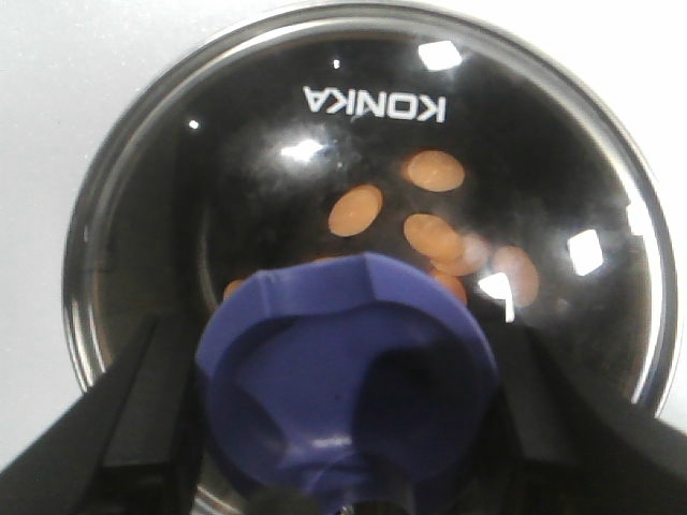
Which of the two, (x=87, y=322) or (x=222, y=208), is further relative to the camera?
(x=222, y=208)

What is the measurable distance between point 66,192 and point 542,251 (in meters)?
0.208

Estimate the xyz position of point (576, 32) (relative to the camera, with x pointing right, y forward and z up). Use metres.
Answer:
(0.094, 0.216, 0.082)

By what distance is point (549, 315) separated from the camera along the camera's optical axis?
0.626ft

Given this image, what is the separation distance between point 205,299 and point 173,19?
12.1cm

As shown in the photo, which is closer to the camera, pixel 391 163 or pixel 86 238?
pixel 86 238

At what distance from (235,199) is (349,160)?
5.0 cm

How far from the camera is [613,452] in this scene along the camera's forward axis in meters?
0.072

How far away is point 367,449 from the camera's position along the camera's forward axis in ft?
0.299

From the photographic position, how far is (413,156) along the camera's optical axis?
21.4cm

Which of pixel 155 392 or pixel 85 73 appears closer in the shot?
pixel 155 392

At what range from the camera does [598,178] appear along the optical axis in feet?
0.451

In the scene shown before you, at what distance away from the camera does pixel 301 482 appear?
0.089 metres

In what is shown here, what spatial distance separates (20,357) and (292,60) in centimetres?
20.6

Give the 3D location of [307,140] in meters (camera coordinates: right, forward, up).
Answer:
(-0.014, 0.204, 0.036)

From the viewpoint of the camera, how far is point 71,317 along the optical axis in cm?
15.5

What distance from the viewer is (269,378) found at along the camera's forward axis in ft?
0.299

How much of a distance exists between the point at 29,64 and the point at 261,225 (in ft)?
0.410

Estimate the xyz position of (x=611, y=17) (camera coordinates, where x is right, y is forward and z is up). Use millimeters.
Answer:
(107, 214, 87)

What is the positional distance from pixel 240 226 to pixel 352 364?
144mm

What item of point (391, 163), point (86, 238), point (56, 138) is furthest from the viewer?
point (56, 138)

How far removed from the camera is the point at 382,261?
0.087 m

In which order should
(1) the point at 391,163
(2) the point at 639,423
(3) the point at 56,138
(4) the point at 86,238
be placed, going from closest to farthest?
(2) the point at 639,423 < (4) the point at 86,238 < (1) the point at 391,163 < (3) the point at 56,138
